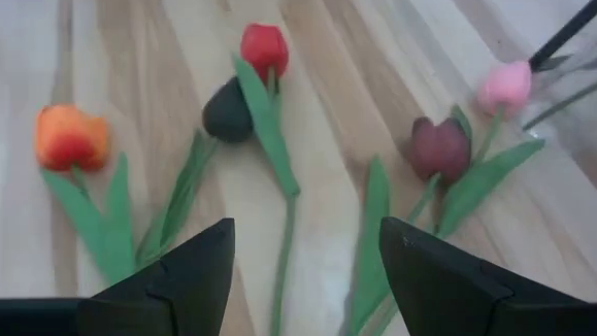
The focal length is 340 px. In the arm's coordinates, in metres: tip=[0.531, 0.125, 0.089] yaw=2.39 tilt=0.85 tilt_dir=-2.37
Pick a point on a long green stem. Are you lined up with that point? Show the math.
Long green stem: pixel (288, 239)
Going straight down, the gripper lands at: (283, 281)
Offset right in the image ≈ 0.003 m
Offset up in the image ≈ 0.025 m
Image right, in the arm's axes = (cos(yaw), sin(yaw)) = (cos(2.39), sin(2.39)) = (-0.731, 0.683)
Image up, in the arm's axes = (-sin(yaw), cos(yaw)) = (-0.683, -0.731)
Move = offset right × image right + offset up × image up = 0.003 × (-0.731, 0.683) + 0.025 × (-0.683, -0.731) = (-0.019, -0.016) m
Target = tip + move = (0.531, 0.125) + (-0.019, -0.016) = (0.512, 0.109) m
Length of the move = √((-0.019)² + (-0.016)²) = 0.025 m
Lined up (within 0.02 m)? 0.025 ≥ 0.02, so no
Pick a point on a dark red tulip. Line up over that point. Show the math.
Dark red tulip: pixel (438, 150)
Going straight down, the gripper lands at: (283, 281)
Offset right in the image ≈ 0.097 m
Offset up in the image ≈ 0.077 m
Image right, in the arm's axes = (cos(yaw), sin(yaw)) = (cos(2.39), sin(2.39)) = (-0.731, 0.683)
Image up, in the arm's axes = (-sin(yaw), cos(yaw)) = (-0.683, -0.731)
Move = offset right × image right + offset up × image up = 0.097 × (-0.731, 0.683) + 0.077 × (-0.683, -0.731) = (-0.123, 0.010) m
Target = tip + move = (0.531, 0.125) + (-0.123, 0.010) = (0.408, 0.135) m
Length of the move = √((-0.123)² + 0.010²) = 0.123 m
Already lined up (within 0.02 m)? 0.123 ≥ 0.02, so no
